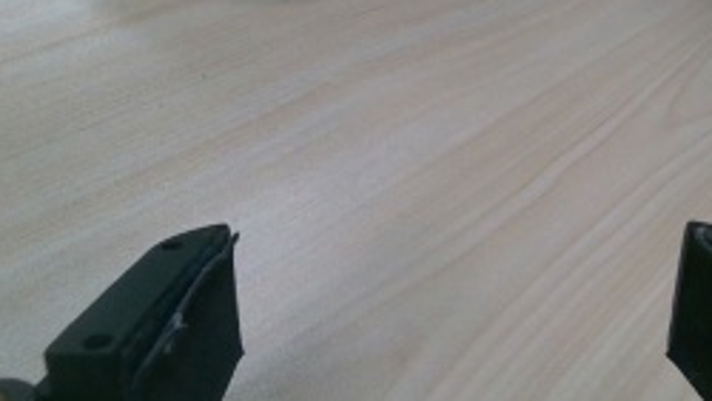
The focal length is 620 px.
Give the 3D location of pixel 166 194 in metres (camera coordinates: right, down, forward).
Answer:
(-0.046, -0.001, 0.156)

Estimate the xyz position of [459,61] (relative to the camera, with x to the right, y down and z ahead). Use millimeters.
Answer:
(36, -47, 210)

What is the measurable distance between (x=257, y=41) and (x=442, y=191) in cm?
7.2

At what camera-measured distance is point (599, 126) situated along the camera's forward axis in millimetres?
211

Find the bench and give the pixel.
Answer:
[434,123]

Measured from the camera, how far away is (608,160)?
0.665 ft

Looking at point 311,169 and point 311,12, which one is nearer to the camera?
point 311,169

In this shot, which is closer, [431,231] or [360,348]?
[360,348]

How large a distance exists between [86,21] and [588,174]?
0.515ft

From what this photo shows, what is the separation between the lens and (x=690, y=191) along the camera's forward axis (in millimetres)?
206

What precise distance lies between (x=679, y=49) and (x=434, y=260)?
0.530 feet

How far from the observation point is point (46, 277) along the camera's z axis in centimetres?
13.8

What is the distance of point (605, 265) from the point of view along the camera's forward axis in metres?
0.179

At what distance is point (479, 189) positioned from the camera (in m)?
0.182

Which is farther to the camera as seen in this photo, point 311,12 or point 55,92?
point 311,12

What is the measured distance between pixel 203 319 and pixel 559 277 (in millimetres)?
119

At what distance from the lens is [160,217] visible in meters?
0.153

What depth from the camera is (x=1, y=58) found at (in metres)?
0.165
